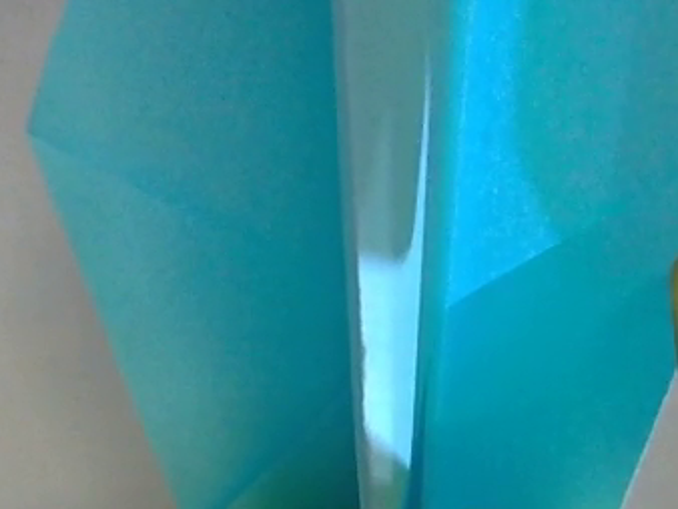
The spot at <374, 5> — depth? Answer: 10.2cm
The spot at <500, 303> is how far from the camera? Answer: 10.7cm
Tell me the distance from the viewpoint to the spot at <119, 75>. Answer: 9.9cm
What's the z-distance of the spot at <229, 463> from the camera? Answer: 10.4cm
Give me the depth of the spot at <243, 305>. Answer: 10.2cm
